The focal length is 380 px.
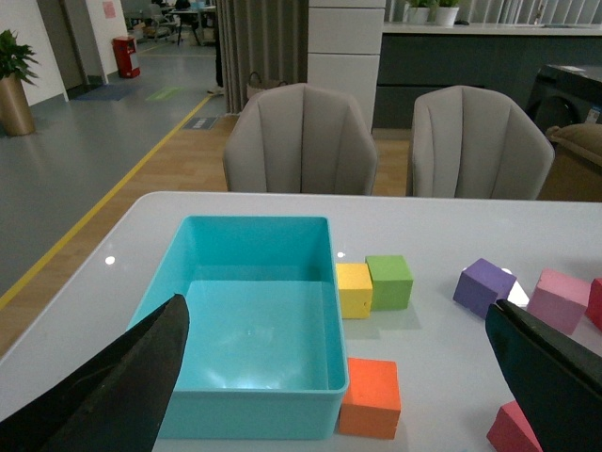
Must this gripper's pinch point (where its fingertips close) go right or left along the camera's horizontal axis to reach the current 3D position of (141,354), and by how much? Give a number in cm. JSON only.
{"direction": "left", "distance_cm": 4.1}

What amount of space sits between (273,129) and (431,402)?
31.24 inches

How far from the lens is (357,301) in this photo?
0.538m

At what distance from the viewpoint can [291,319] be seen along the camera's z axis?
555 millimetres

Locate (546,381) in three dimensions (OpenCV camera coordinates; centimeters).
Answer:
(5.3, 3.2, 8.0)

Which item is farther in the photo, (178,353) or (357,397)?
(357,397)

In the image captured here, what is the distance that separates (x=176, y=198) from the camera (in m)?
0.898

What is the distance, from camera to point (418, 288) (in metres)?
0.622

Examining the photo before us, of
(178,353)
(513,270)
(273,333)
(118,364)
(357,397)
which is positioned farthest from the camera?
(513,270)

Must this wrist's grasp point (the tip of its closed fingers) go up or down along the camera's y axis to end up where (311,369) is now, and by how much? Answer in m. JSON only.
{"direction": "down", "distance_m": 0.156}

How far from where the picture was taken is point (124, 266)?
2.181 ft

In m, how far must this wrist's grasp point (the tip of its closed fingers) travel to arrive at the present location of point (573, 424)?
0.056

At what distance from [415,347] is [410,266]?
18.7 centimetres

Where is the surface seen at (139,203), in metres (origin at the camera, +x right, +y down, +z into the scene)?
(-0.373, -0.064, 0.869)

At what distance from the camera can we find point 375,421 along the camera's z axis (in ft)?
1.293

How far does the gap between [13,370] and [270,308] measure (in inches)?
13.54

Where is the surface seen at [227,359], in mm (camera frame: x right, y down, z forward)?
(-97, 168, 494)

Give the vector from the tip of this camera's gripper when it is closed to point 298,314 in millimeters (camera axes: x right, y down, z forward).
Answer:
(-12, 103, 463)

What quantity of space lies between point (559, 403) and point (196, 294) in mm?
572

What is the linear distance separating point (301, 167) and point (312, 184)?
5.9cm

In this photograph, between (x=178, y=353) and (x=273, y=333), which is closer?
(x=178, y=353)

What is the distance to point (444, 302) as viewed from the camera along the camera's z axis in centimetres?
59.5

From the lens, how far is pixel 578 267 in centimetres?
67.4

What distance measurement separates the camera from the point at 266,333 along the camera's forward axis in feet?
1.746

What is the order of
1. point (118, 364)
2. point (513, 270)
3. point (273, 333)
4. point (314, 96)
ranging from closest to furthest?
1. point (118, 364)
2. point (273, 333)
3. point (513, 270)
4. point (314, 96)

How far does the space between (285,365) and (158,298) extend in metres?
0.186

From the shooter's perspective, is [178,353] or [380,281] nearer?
[178,353]
